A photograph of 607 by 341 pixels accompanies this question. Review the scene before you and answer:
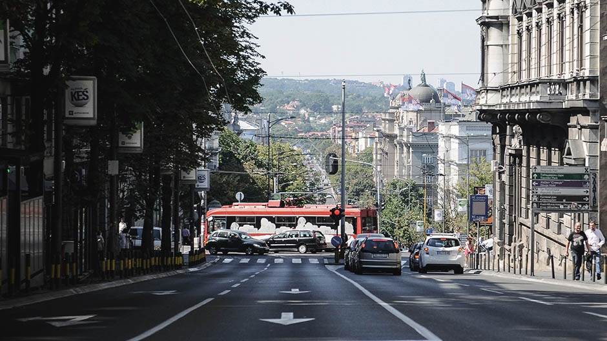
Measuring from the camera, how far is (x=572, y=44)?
1793 inches

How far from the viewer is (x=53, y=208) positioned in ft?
106

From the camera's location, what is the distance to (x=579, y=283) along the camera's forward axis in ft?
108

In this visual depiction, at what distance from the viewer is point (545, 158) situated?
50.9 meters

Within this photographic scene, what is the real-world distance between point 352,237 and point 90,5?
5564 centimetres

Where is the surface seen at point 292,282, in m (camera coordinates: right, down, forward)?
(-0.32, 3.35, 34.09)

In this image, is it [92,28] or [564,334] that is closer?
[564,334]

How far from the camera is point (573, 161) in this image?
43312 mm

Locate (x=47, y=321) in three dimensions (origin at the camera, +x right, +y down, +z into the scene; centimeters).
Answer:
(-413, 244, 1838)

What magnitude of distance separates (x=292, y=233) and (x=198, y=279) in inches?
1602

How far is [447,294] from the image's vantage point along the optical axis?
2638 centimetres

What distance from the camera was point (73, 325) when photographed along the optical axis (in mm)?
17500

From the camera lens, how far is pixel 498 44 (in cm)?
5894

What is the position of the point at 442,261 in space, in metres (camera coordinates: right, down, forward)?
(5.80, 3.83, 47.75)

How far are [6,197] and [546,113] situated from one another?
2463 cm

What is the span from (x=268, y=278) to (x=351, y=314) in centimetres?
1911

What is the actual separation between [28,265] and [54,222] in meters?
4.37

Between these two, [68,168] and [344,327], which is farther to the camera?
[68,168]

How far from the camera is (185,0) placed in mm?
28234

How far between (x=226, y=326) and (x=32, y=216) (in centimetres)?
1618

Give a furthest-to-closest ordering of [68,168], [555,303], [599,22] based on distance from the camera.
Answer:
[599,22], [68,168], [555,303]

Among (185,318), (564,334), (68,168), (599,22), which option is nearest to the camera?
(564,334)
